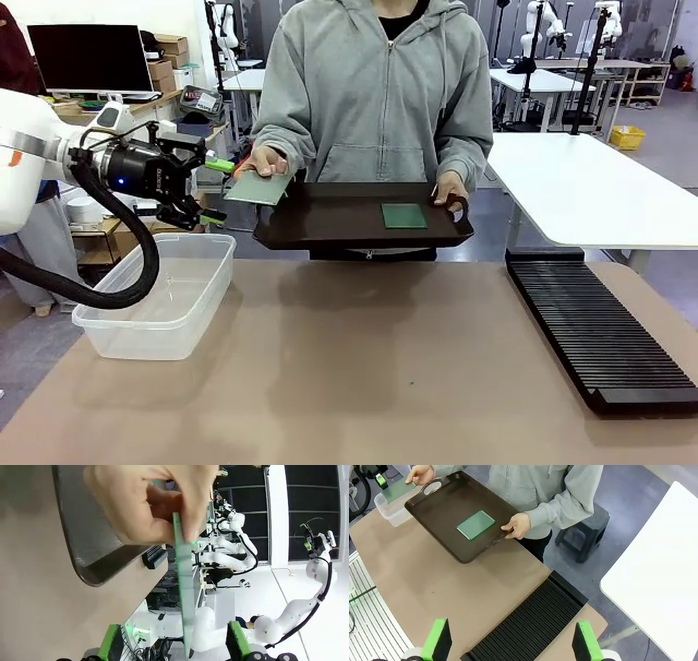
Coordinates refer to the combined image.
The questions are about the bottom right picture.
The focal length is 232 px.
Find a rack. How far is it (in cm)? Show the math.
Pixel: (524, 630)
Endpoints: (509, 614), (542, 650)
Size in pixels = √((542 − 509)² + (650 − 614)²) = 49 px
True size ≈ 17.6 cm
Distance = focal length × true size / size in pixels = 232 × 17.6 / 49 = 83.3 cm
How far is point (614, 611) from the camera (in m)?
1.766
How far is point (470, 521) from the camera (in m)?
0.824
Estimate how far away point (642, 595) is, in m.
0.888
